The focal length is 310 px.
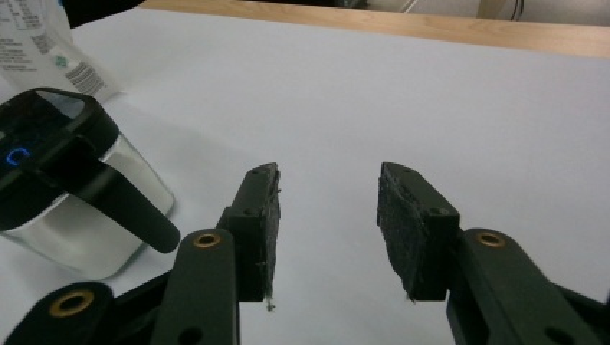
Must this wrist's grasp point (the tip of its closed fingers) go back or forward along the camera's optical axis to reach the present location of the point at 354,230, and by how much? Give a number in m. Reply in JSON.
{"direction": "forward", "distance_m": 0.068}

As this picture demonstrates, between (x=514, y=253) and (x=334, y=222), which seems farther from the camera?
(x=334, y=222)

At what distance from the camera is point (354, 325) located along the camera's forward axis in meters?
0.148

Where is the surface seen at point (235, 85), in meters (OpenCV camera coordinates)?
(-0.067, -0.084, 0.304)

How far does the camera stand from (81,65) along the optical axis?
0.294m

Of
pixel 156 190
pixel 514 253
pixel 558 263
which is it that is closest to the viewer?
pixel 514 253

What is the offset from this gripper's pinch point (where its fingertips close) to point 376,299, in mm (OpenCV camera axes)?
(27, 56, 41)

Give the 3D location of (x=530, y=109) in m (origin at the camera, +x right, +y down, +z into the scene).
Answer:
(0.157, -0.043, 0.216)

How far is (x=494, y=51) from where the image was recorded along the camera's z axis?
0.268 m

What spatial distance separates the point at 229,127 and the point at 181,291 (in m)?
0.220

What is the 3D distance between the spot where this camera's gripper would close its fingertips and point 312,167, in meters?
0.105

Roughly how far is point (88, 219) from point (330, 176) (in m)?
0.139

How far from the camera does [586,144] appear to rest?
18.9 centimetres

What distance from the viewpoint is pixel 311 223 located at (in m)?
0.189

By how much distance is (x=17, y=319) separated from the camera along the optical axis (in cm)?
18.3

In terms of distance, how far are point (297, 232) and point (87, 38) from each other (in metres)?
0.485

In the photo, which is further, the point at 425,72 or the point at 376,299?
the point at 425,72

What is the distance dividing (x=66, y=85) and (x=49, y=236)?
21.6 cm

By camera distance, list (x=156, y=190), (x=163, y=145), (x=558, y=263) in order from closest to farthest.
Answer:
(x=558, y=263) → (x=156, y=190) → (x=163, y=145)

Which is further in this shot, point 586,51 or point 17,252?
point 586,51

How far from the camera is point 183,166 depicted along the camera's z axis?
0.794 feet

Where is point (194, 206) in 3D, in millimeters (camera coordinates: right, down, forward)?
(-75, 23, 214)

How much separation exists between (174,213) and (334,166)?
0.114m

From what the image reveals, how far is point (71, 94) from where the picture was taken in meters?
0.170

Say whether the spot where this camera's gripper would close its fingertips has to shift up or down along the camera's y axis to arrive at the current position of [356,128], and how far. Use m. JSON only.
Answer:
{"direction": "up", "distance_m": 0.039}

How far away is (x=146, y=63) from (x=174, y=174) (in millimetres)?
209

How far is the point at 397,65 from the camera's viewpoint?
0.277m
